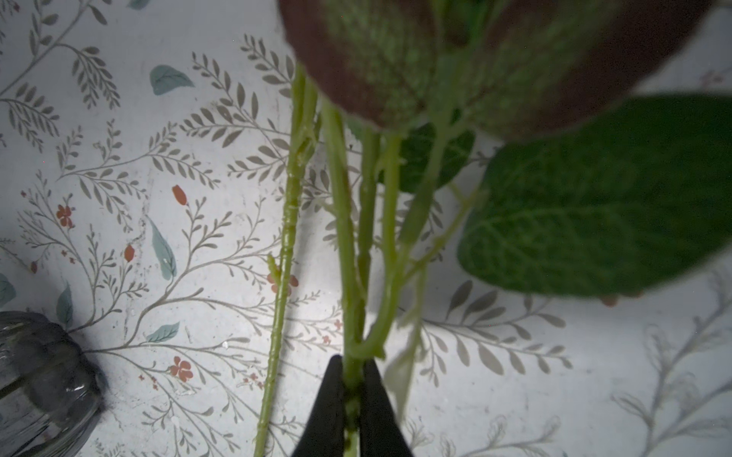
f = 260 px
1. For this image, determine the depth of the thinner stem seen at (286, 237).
4.5 inches from the camera.
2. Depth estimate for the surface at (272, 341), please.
Maybe 4.9 inches.
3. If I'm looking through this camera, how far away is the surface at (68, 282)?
6.3 inches, roughly.
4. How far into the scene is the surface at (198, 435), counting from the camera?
Roughly 6.2 inches.
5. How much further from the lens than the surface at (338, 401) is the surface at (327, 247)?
Close to 1.5 inches.
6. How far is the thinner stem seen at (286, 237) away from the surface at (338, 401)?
~2.5 inches
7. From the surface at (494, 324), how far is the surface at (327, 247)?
My estimate is 2.9 inches.
